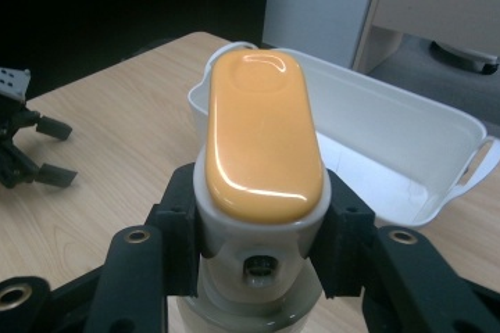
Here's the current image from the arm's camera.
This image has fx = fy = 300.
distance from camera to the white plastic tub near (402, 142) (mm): 344
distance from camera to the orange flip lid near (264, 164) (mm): 72
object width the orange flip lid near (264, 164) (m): 0.028
